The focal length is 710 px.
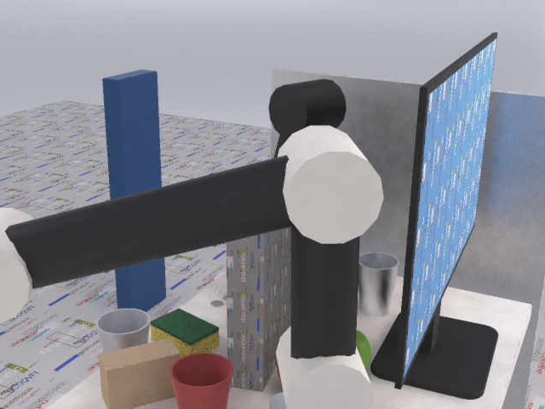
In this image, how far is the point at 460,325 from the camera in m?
1.203

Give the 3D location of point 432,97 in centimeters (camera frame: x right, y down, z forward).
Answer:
(16.9, -11.3, 75.0)

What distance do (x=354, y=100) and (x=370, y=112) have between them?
39mm

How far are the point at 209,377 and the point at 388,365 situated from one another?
0.280m

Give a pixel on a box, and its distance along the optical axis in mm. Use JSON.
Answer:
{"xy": [138, 374], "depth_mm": 980}

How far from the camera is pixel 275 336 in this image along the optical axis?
1.072 metres

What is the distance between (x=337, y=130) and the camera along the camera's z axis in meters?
0.736

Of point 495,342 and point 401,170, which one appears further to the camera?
point 401,170

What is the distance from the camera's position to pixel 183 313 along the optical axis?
3.866ft

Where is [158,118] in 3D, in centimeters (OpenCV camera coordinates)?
(-45.2, -34.0, 284.8)

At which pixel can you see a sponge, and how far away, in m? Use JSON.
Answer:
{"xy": [186, 332], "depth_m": 1.119}

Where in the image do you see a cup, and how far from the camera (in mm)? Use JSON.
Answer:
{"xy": [376, 282], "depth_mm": 1214}

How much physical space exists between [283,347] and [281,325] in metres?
0.305

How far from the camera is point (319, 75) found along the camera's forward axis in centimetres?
142.6

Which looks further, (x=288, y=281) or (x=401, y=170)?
(x=401, y=170)

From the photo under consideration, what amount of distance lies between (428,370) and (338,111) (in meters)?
0.458

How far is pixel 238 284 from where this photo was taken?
3.226 ft

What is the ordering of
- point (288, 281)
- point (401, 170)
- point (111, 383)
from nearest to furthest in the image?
1. point (111, 383)
2. point (288, 281)
3. point (401, 170)

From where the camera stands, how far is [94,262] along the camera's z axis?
720mm

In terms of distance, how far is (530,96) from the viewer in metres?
1.258

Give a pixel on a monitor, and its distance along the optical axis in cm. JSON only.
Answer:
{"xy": [443, 235], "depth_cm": 97.6}
